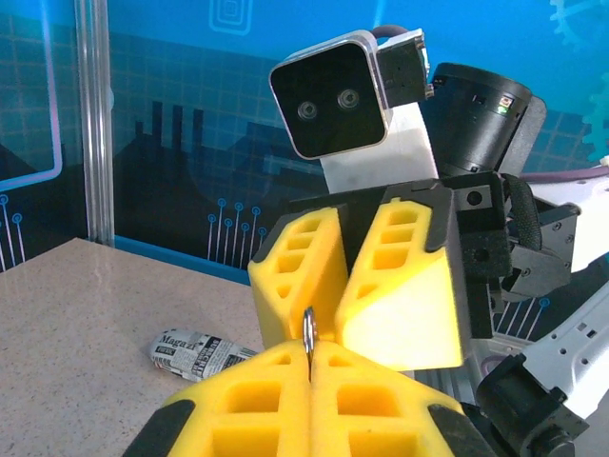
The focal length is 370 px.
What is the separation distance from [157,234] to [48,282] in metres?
0.231

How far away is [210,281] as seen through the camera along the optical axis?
0.705 meters

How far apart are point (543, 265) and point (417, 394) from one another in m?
0.207

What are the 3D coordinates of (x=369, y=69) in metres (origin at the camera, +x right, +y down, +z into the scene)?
(0.024, -0.058, 0.136)

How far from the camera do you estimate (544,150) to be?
57.9cm

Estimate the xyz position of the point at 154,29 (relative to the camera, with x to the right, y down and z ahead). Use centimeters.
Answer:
(-26.7, -35.4, 65.3)

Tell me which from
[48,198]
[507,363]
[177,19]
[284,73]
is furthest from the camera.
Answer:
[48,198]

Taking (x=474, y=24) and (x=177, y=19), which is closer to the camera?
(x=474, y=24)

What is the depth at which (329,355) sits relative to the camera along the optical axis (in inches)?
3.23

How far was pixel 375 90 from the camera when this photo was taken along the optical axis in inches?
5.48

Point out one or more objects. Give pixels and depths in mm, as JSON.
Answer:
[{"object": "small newsprint-patterned packet", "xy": [200, 352], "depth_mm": 480}, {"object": "thin grey metal key", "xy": [308, 341], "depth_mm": 87}]

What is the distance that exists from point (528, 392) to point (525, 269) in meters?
0.208

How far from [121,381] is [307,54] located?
47.5cm

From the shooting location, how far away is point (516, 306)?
2.186ft

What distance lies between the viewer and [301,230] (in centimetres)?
14.1

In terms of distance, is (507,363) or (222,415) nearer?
(222,415)

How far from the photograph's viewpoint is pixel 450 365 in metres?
0.100

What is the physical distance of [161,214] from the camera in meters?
0.785
